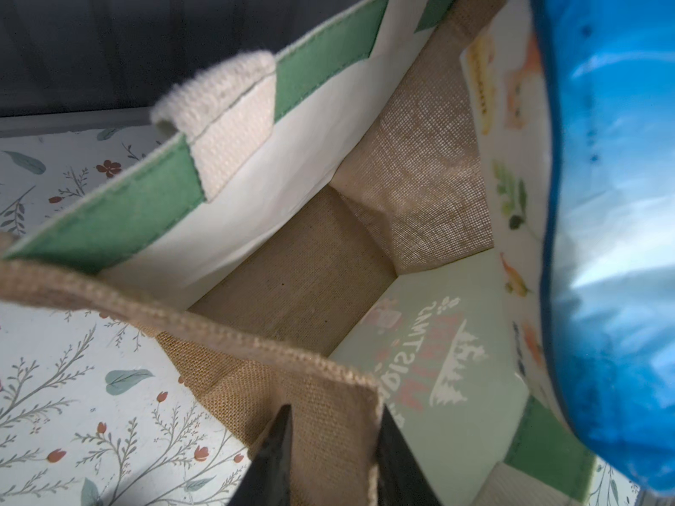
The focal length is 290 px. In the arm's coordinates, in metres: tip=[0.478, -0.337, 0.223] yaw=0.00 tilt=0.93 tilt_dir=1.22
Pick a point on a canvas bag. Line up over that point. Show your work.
Canvas bag: pixel (349, 112)
Going straight down, the gripper lands at: (240, 393)
Error right in the picture ≈ 0.014 m
Error up in the picture ≈ 0.136 m
Picture right, in the arm's axes = (cos(yaw), sin(yaw)) = (cos(0.00), sin(0.00)) = (1.000, 0.000)
Picture up, in the arm's axes = (-sin(yaw), cos(yaw)) = (0.000, 1.000)
Move = error right × picture right + error up × picture up = 0.014 × (1.000, 0.000) + 0.136 × (0.000, 1.000) = (0.014, 0.136) m
Goal = tip + move = (0.478, -0.337) + (0.014, 0.136) = (0.492, -0.201) m
Distance to move = √(0.014² + 0.136²) = 0.137 m
Lined up already (within 0.02 m)? 0.137 ≥ 0.02, so no
